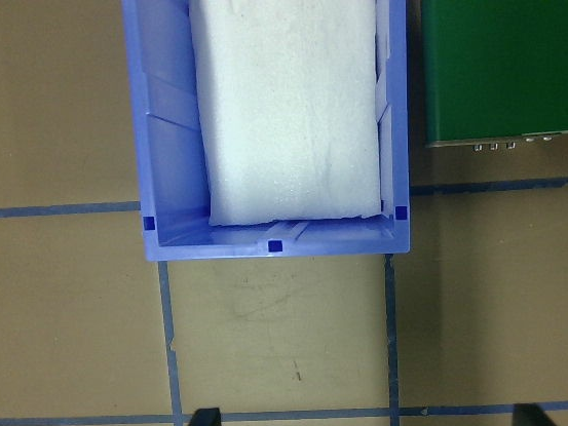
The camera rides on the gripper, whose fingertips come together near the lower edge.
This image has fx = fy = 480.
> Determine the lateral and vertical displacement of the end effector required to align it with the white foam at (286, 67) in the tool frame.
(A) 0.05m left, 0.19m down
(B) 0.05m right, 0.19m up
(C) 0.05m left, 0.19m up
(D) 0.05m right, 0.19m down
(C) 0.05m left, 0.19m up
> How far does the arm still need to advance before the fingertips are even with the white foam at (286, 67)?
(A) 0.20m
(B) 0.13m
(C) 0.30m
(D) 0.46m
(C) 0.30m
